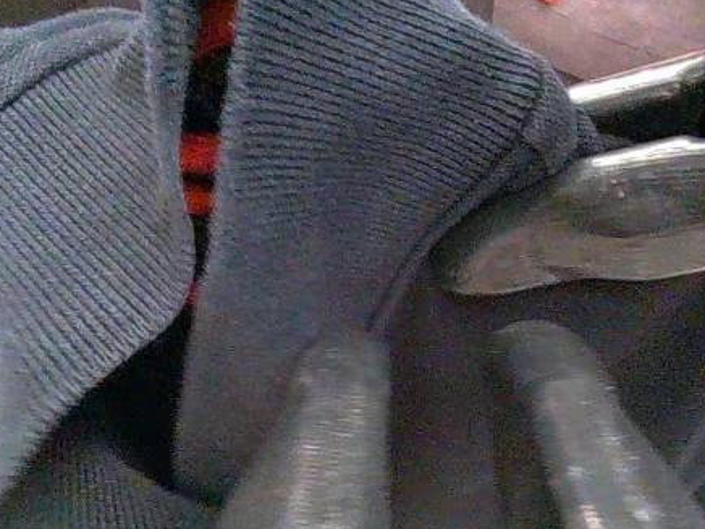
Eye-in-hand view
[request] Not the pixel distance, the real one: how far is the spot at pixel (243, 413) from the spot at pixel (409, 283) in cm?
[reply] 4.7 centimeters
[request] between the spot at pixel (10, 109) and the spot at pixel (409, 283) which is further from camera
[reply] the spot at pixel (409, 283)
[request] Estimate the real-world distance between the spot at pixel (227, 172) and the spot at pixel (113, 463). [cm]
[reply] 4.2 centimeters
